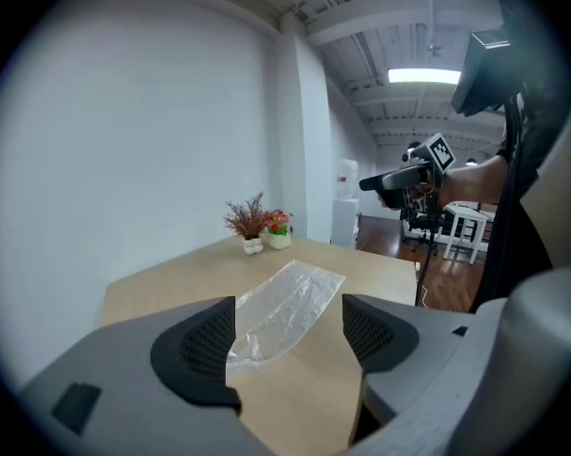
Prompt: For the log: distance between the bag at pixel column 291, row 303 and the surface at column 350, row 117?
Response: Around 361.9cm, point to point.

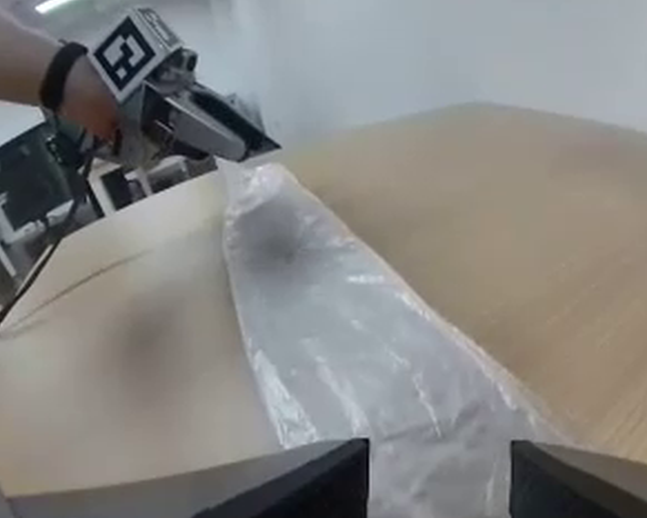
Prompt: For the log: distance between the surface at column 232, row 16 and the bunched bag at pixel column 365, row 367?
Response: Around 471.3cm, point to point.

